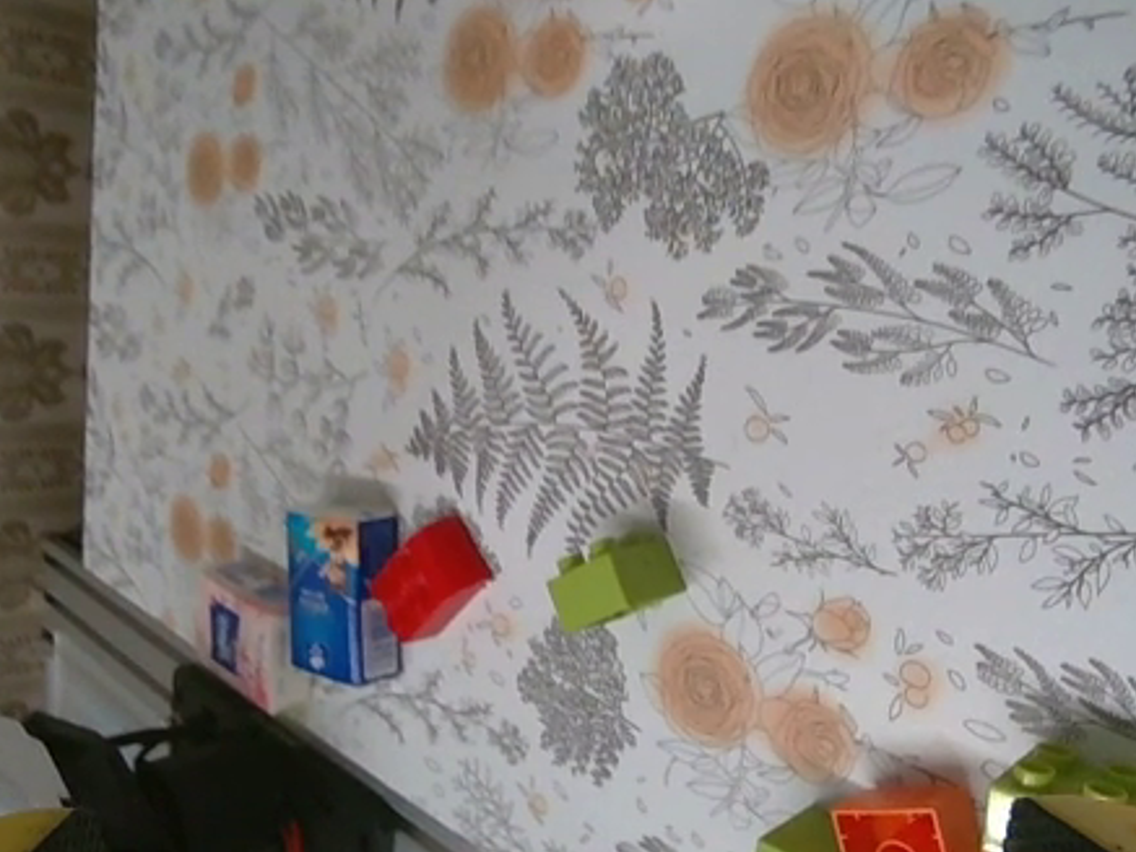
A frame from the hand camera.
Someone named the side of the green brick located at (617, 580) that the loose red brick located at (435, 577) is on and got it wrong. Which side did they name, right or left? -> Right.
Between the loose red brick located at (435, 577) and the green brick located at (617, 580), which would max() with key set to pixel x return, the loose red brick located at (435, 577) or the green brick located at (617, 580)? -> The green brick.
